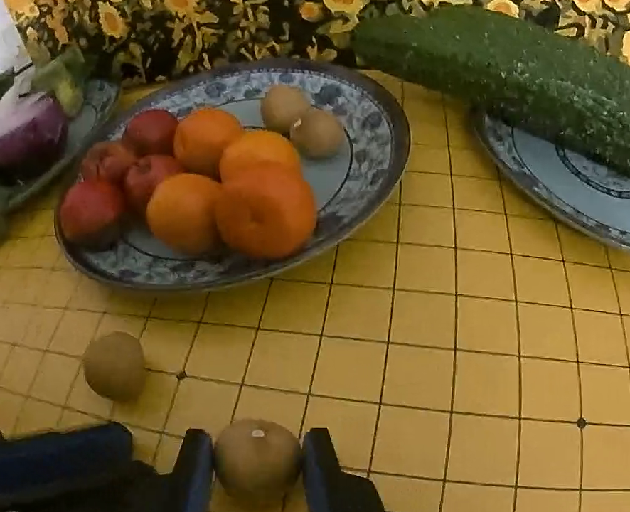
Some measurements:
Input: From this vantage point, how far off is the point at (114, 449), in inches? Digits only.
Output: 4.5
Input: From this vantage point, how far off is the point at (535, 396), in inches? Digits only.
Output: 5.0
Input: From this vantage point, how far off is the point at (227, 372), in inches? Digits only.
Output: 5.8
